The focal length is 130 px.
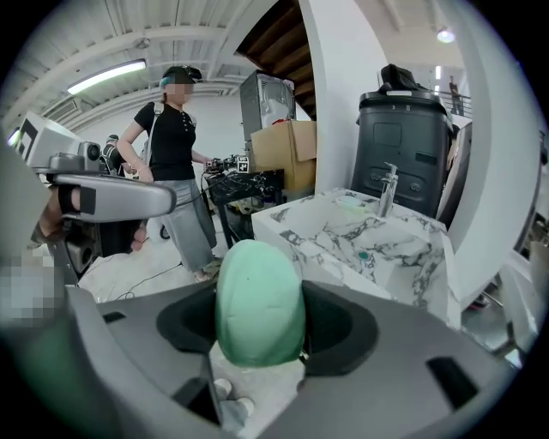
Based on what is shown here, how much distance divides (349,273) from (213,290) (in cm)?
18.1

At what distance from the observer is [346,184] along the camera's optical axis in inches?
40.27

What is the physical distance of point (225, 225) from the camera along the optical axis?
0.81 meters

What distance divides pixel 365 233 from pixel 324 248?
16.2 centimetres

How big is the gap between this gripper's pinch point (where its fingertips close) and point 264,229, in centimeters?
19.4

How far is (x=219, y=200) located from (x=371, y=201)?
0.72 m

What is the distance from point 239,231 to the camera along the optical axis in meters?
1.16

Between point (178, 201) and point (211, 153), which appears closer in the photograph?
point (178, 201)

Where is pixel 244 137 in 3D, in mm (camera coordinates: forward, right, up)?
(1658, -331, 1142)

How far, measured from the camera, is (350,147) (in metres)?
0.87

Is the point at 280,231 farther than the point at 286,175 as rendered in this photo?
No

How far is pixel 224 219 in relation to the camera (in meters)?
0.79

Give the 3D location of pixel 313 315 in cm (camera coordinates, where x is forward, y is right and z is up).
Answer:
(6.8, 2.9, -6.1)

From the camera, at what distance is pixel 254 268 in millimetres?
75

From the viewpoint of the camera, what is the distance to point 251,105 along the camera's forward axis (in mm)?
1264

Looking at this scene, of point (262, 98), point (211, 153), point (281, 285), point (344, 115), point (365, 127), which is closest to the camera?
point (281, 285)

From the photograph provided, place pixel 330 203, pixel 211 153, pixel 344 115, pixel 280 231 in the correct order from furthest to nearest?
pixel 211 153, pixel 344 115, pixel 330 203, pixel 280 231

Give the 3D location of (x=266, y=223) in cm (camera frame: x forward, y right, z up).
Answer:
(29.8, -0.4, -1.3)

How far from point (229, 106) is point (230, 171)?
2.91 metres

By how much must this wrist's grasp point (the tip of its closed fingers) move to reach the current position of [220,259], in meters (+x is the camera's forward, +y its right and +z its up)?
(1.082, -0.462, -0.355)

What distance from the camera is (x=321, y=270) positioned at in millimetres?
177

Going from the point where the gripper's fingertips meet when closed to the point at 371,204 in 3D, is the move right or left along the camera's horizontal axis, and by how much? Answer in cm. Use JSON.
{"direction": "right", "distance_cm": 39.8}

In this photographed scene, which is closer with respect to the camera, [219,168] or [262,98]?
[219,168]

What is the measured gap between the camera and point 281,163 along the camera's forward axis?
87.5cm

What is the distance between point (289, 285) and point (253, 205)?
4.463ft

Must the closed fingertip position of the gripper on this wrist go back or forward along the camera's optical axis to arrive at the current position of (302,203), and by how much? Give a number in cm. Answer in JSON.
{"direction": "forward", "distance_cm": 28.9}

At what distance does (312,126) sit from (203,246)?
109.7 cm
